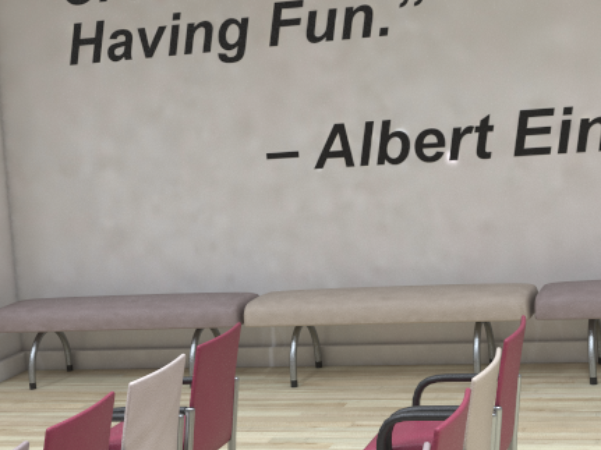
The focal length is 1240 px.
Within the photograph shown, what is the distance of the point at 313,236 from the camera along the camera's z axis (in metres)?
8.33

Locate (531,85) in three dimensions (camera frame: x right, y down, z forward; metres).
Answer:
(1.46, -0.88, 7.70)

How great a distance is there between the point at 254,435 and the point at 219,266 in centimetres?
191

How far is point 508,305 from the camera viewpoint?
24.2ft

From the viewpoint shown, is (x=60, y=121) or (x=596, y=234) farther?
(x=60, y=121)

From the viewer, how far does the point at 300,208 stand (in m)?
8.33

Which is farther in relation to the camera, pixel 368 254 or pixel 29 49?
pixel 29 49

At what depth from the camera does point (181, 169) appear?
338 inches

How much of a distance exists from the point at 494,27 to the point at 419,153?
956 mm

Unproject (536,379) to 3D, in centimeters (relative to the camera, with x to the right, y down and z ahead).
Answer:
(141, 92, 748)

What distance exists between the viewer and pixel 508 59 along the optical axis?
25.4 feet

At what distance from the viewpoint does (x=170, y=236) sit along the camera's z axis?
8.67 m

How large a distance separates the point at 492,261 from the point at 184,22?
2.64 metres

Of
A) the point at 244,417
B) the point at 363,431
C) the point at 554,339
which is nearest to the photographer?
the point at 363,431

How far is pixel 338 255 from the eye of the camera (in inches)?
326

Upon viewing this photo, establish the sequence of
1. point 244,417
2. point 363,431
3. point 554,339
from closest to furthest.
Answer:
1. point 363,431
2. point 244,417
3. point 554,339

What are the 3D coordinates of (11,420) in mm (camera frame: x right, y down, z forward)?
(-1742, 1170, 7737)

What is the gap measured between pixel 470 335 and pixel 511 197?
3.09ft

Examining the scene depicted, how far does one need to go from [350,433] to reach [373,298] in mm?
1171

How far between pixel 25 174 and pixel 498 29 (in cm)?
357

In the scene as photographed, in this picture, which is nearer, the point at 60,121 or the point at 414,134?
the point at 414,134

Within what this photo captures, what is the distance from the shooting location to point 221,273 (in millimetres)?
8586

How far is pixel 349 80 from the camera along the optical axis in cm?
809
